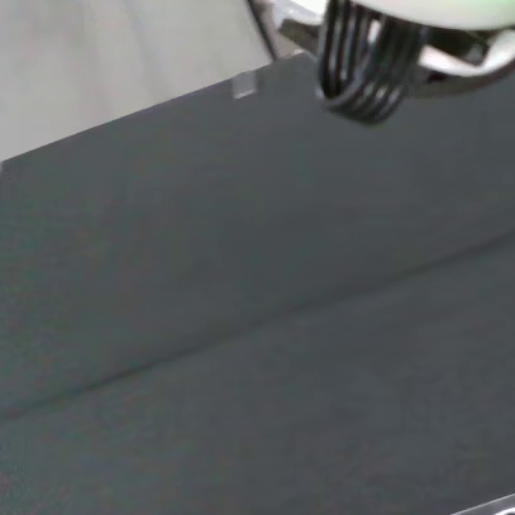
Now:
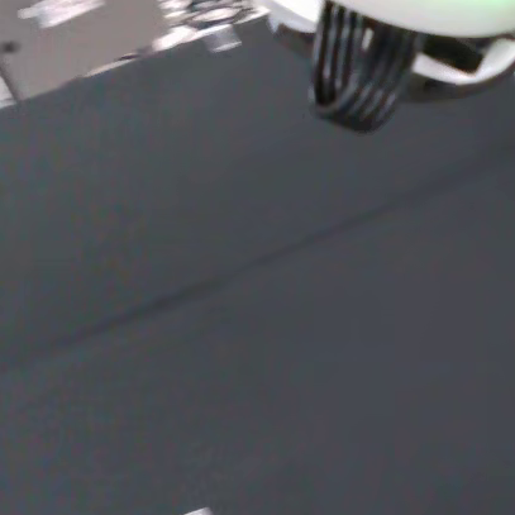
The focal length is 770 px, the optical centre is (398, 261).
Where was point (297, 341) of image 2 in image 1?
out of view
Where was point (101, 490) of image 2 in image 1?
[448, 429]
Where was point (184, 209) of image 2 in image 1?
[503, 155]
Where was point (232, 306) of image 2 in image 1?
out of view
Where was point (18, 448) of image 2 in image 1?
[360, 377]
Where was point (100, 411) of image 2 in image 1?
[438, 350]
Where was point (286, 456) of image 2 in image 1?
out of view
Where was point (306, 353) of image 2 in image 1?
out of view
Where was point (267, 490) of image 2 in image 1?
out of view
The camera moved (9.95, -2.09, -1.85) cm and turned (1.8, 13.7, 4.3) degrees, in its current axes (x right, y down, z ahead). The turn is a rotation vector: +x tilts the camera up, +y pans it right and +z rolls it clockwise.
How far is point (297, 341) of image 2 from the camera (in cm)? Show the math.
Match in image 1: out of view, so can't triangulate
Depth ≈ 49.2 cm
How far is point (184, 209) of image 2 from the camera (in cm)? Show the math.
Match in image 1: (503, 155)
Lens distortion: small
With the camera's turn undone = (503, 155) rotated by (-1.8, -13.7, -4.3) degrees = (311, 179)
Parallax in x = 311 - 184 = 127 px
Pixels from centre = 311 - 398 = -87 px
Depth = (focal length · move right - pixels from centre · move ahead) / parallax = (770 · 9.95 - (-87) · (-1.85)) / 127 = (7661.5 - 160.95) / 127 = 7500.55 / 127 = 59.1 cm
